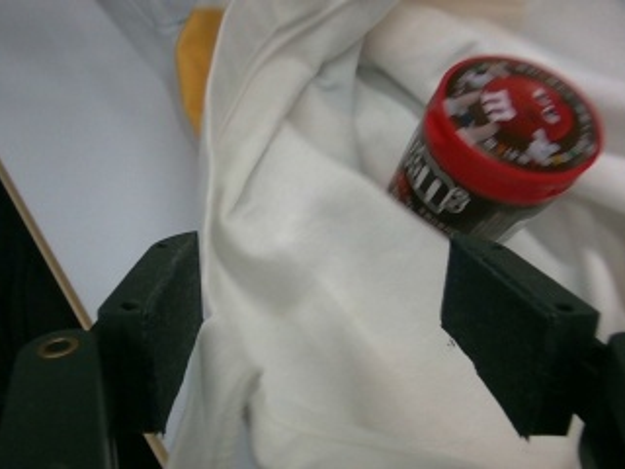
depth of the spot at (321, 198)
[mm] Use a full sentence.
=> Relative to the camera, the spot at (321, 198) sits at a depth of 182mm.
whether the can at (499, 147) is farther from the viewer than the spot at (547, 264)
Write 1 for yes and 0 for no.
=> 0
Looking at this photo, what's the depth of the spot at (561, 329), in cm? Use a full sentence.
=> Looking through the camera, the spot at (561, 329) is about 6.9cm away.
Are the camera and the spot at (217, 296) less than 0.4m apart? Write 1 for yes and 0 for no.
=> 1
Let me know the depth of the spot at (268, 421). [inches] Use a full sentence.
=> In camera coordinates, the spot at (268, 421) has a depth of 6.1in.
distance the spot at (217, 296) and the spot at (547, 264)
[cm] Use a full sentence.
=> Going straight from the spot at (217, 296) to the spot at (547, 264) covers 16.4cm.
